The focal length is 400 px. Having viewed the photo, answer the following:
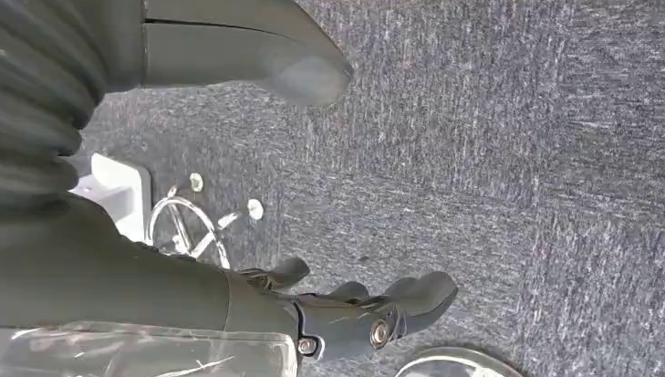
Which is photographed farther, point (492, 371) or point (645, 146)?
point (492, 371)

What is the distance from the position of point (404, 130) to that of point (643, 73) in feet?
1.117

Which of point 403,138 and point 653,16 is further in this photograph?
point 403,138

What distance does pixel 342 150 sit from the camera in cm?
76.6

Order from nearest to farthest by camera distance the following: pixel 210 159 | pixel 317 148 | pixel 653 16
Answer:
pixel 653 16 < pixel 317 148 < pixel 210 159

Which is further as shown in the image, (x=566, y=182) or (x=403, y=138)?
(x=403, y=138)

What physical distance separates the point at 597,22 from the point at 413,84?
0.267 meters

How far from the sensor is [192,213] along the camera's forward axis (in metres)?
1.052

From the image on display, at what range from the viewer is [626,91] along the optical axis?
0.492 metres

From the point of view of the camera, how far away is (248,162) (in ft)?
3.018

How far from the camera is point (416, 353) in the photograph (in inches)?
29.90

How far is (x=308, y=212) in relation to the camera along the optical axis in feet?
2.780

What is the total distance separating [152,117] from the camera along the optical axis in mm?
1105

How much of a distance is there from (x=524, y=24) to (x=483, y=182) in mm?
238

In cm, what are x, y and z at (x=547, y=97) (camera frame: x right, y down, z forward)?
(30.7, -13.0, 54.5)

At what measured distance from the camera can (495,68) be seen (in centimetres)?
57.8

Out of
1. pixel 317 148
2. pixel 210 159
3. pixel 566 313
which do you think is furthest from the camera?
pixel 210 159

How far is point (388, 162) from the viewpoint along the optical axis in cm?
71.4

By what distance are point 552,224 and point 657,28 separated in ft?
0.926

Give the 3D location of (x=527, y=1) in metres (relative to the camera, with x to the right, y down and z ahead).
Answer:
(0.273, -0.262, 0.536)

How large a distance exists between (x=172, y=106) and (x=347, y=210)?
0.573 metres

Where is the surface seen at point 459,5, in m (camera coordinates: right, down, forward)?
(0.193, -0.279, 0.589)

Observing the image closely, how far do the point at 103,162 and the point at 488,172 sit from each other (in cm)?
115.8
